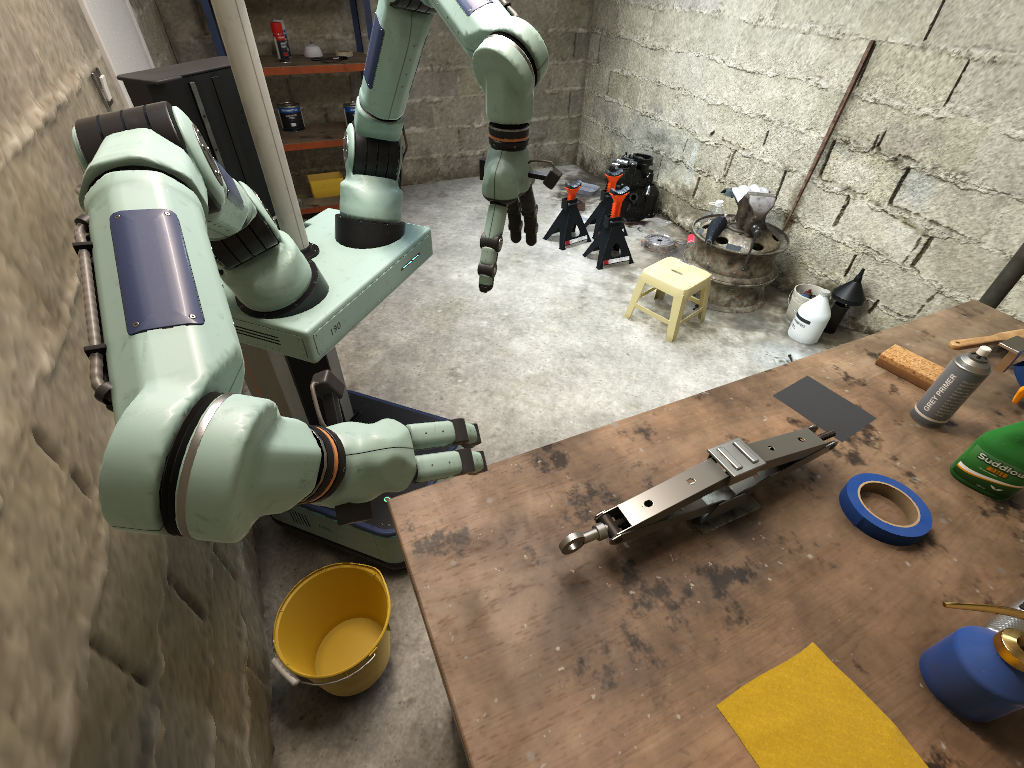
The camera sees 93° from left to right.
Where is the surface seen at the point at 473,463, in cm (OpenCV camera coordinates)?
(-3.8, 7.8, 47.6)

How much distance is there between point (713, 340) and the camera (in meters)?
2.563

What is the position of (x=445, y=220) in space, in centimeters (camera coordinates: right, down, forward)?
(-49.2, -121.0, 359.8)

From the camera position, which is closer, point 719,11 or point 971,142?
point 971,142

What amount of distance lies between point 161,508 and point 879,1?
10.362ft

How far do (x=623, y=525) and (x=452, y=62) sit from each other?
4052 millimetres

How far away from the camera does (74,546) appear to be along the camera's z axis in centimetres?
66.3

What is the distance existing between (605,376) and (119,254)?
83.62 inches

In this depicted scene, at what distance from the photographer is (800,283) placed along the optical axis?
2.853m

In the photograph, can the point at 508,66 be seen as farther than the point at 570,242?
No

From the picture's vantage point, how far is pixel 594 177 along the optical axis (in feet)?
14.346

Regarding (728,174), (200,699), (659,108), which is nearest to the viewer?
(200,699)

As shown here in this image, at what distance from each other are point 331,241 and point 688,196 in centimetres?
300.5

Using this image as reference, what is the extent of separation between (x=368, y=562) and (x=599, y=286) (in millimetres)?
2053

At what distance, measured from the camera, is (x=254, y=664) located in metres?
1.259

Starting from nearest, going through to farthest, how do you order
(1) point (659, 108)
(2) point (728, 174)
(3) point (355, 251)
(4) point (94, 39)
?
(3) point (355, 251) → (4) point (94, 39) → (2) point (728, 174) → (1) point (659, 108)

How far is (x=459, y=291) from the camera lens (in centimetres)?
286.0

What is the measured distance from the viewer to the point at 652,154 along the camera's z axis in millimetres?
3682

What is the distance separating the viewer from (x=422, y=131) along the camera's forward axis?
388.6cm

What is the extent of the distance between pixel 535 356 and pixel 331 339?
151.3 centimetres

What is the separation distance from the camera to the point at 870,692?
560 mm

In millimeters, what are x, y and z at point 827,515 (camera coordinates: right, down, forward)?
(478, 199, 737)

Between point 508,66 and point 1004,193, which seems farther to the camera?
point 1004,193
